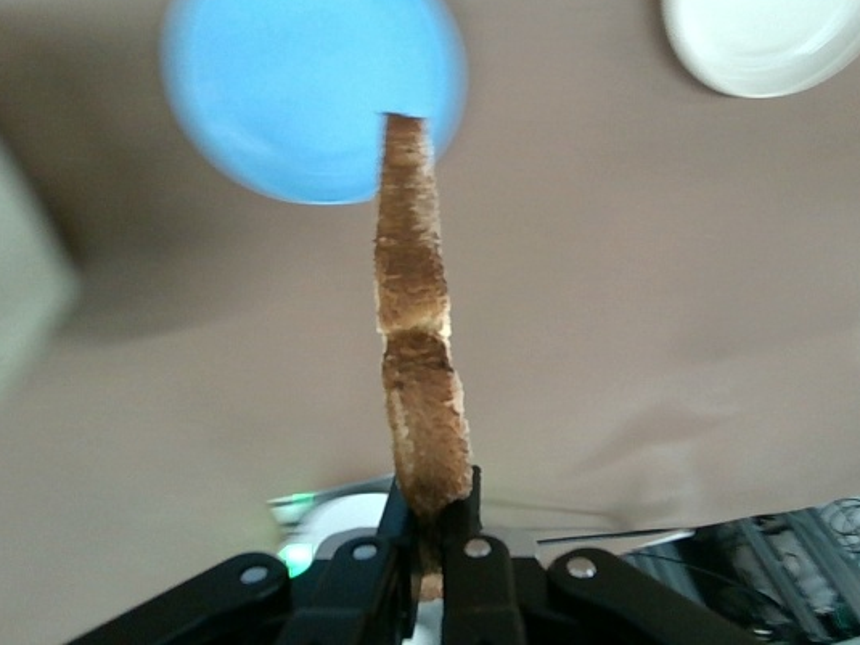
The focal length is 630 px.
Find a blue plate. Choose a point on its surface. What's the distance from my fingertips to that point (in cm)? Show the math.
Where the fingertips would meet: pixel (438, 501), depth ≈ 16.4 cm
Blue plate: pixel (303, 32), depth ≈ 45.4 cm
Forward = object depth - fingertip depth = 45.4 - 16.4 = 29.0 cm
Right of the fingertips ≈ -11.8 cm
Down from the fingertips ≈ -23.3 cm
Straight-line distance = √(forward² + right² + down²) = √(29.0² + (-11.8)² + (-23.3)²) = 39.0 cm
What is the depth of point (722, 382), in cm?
73.0
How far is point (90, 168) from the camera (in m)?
0.48
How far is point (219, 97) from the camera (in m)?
0.46
